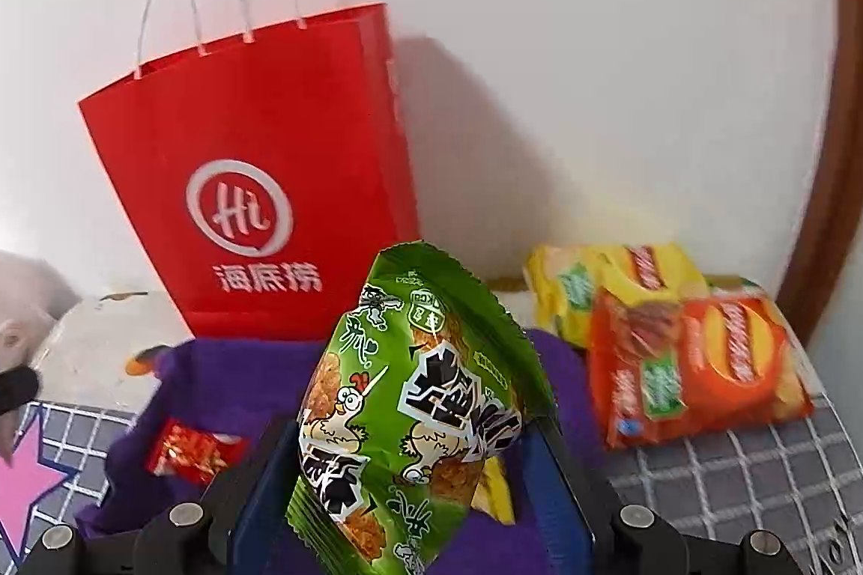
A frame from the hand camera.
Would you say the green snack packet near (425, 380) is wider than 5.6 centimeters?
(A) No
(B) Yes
A
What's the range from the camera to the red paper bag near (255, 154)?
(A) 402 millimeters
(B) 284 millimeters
B
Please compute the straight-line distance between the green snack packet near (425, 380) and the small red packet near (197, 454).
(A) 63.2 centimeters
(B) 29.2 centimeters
B
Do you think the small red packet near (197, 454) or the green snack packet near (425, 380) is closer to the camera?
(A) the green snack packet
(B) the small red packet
A
